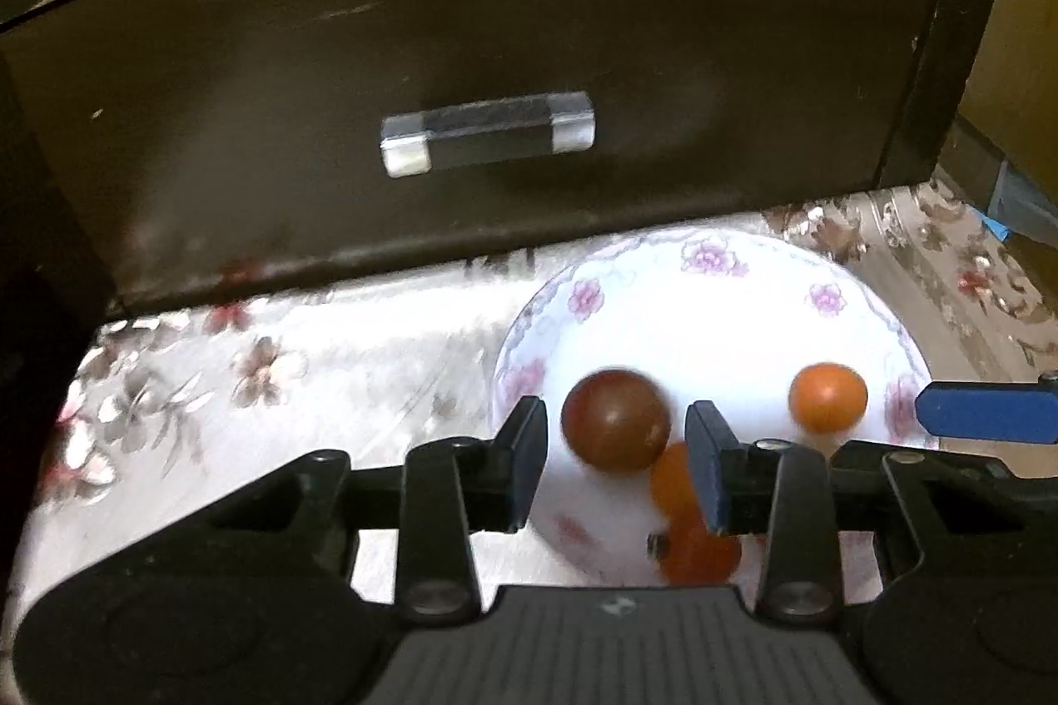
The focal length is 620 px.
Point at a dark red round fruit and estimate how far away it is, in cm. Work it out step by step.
Location: (613, 414)
Edges: (574, 387), (658, 454)
Size in pixels = sqrt((658 - 574)^2 + (454 - 387)^2) = 107 px
Physical size ≈ 3.9 cm
Distance = focal length * physical size / size in pixels = 620 * 3.9 / 107 = 22.6 cm
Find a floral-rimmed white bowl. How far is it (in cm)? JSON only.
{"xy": [716, 313], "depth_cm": 28.6}
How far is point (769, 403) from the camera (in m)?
0.258
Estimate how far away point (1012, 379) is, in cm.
26.9
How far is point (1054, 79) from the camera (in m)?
0.630
